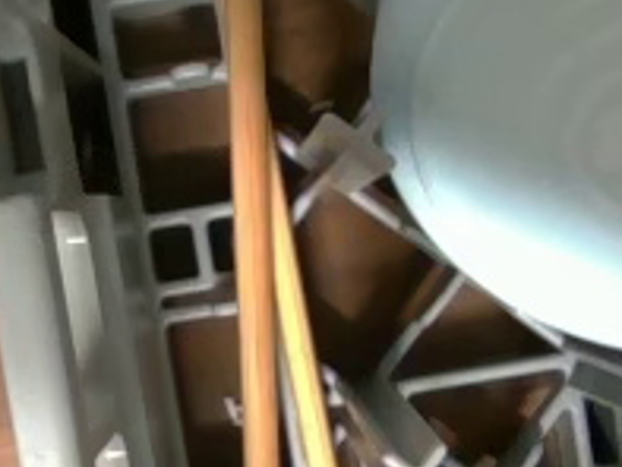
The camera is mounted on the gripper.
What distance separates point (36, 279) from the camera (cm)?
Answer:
Depth: 15.2 cm.
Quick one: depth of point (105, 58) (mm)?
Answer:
Somewhere near 232 mm.
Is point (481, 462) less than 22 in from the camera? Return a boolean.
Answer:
True
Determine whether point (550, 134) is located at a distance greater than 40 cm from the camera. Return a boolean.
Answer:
False
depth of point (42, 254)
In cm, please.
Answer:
I'd say 15.3 cm.
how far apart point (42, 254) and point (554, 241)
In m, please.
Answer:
roughly 0.084 m
